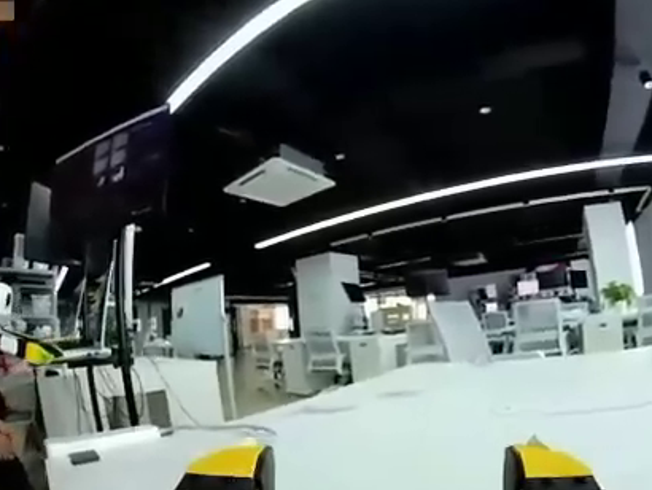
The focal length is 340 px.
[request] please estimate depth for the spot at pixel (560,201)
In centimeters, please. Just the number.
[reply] 413.1
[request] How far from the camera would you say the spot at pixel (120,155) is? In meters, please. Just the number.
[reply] 0.911
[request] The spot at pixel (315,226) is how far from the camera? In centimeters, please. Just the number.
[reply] 465.6
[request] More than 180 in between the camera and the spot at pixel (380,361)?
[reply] No
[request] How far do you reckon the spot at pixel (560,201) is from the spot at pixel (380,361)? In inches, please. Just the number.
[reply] 141.8
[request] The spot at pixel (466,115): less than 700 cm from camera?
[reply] Yes
